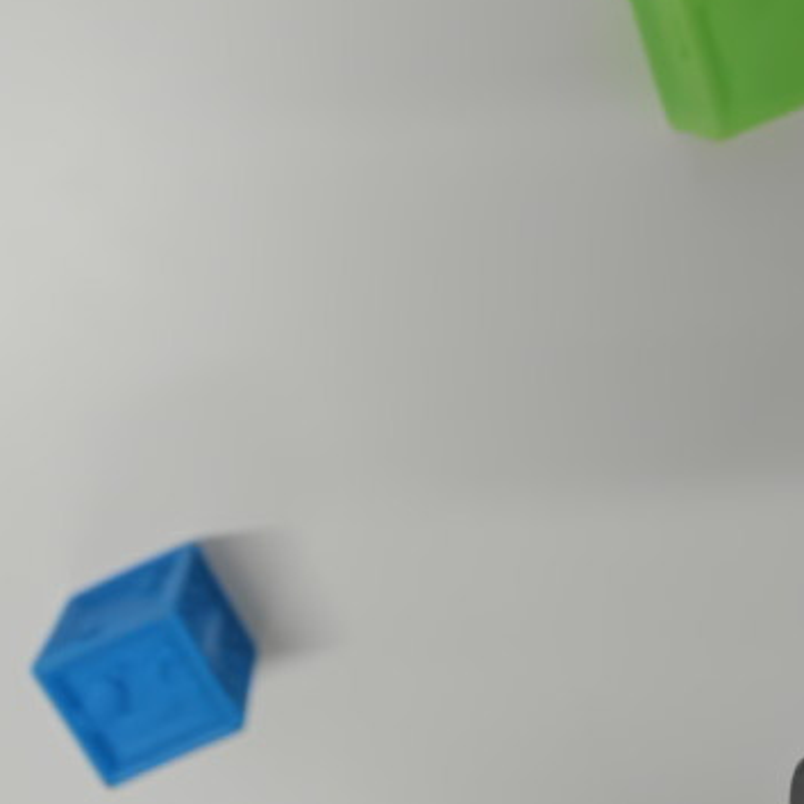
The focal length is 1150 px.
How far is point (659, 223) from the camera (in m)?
0.379
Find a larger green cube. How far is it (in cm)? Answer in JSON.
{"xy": [761, 21], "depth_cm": 30.9}
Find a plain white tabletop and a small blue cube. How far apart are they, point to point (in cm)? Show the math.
Plain white tabletop: pixel (475, 384), depth ≈ 40.0 cm
Small blue cube: pixel (146, 662), depth ≈ 38.5 cm
Offset across the image ≈ 14.6 cm
Depth offset = 40.0 − 38.5 = 1.5 cm
Total distance = √(offset across the image² + depth offset²) = √(14.6² + 1.5²) = 14.7 cm
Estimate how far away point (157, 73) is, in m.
0.366
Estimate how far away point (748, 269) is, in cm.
38.4
